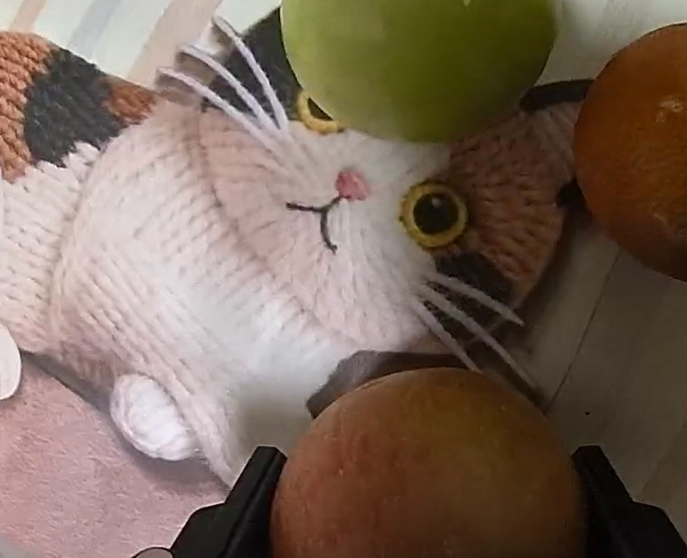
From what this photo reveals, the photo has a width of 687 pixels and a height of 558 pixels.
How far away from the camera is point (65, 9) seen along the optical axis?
14.0 cm

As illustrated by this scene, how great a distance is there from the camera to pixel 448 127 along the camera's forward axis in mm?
97

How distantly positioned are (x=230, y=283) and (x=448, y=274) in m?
0.05

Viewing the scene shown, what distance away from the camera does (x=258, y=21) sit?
0.432ft

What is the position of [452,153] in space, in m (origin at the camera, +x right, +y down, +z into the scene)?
(0.026, -0.031, 0.125)

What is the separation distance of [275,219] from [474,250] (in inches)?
1.92

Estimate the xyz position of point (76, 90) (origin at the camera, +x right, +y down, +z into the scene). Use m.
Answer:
(-0.081, -0.056, 0.138)

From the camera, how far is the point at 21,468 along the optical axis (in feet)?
0.47

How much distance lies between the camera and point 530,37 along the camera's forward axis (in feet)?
0.27

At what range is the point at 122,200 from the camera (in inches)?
5.36

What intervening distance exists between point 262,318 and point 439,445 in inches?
2.54

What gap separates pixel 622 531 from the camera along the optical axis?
0.244 feet

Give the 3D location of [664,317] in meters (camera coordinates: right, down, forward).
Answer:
(0.081, 0.009, 0.118)

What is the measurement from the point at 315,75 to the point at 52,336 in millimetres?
107

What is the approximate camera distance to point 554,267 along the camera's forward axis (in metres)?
0.12

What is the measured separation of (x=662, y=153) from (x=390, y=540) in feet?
0.25

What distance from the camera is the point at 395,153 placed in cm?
12.7
